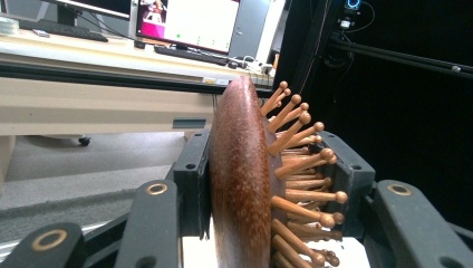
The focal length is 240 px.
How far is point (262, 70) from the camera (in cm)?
164.1
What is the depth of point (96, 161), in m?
1.525
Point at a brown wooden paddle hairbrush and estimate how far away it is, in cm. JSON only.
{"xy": [254, 206], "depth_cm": 6.5}
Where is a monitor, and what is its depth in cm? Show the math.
Pixel: (190, 24)
Endpoints: (136, 27), (233, 27)
Span in pixels = 233 - 136 = 97 px
True span ≈ 61.1 cm
Distance from the camera = focal length × true span / span in pixels = 240 × 61.1 / 97 = 151.2 cm
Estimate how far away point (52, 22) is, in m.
1.267
